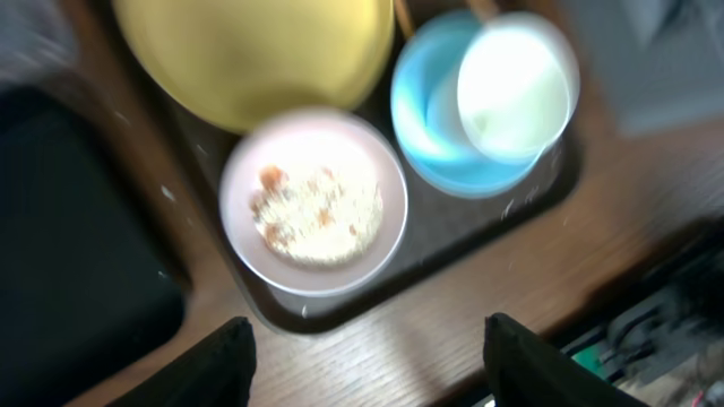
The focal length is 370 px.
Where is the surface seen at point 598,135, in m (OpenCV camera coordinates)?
(0.204, -0.060, 0.318)

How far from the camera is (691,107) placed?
0.271m

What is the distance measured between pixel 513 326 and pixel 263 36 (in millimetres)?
264

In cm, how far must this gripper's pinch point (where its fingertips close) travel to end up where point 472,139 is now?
14.8

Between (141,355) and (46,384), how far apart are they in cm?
6.7

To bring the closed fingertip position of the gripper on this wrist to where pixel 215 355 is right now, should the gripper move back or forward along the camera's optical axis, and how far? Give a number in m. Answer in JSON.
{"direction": "back", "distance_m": 0.023}

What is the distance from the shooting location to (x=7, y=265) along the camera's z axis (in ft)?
0.823

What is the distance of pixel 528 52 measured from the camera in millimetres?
209

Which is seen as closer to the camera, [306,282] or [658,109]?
[306,282]

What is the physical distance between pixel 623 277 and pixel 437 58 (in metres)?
0.262

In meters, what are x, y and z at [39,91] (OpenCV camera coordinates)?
(-0.224, -0.078, 0.250)

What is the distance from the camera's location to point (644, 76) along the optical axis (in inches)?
11.26

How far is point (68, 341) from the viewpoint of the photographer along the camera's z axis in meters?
0.259

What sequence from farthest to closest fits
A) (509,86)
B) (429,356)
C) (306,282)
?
(429,356) > (306,282) > (509,86)

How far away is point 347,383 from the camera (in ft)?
0.966

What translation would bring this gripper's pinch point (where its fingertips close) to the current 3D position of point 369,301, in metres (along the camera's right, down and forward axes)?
(0.004, 0.043, 0.196)

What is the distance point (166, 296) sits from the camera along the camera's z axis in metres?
0.267

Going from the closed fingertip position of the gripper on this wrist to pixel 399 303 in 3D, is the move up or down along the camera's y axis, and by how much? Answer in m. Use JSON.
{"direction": "down", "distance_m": 0.047}

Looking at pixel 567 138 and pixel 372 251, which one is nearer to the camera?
pixel 372 251

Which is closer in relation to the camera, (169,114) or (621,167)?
(169,114)

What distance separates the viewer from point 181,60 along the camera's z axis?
0.259 metres

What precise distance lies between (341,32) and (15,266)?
0.284m

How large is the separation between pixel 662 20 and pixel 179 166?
0.358 m

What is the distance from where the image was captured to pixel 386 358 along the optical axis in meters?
0.298

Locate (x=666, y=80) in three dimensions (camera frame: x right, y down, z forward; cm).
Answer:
(22.7, -9.3, 27.4)

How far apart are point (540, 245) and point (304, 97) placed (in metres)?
0.230

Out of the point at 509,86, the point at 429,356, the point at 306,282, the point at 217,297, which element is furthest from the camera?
the point at 429,356
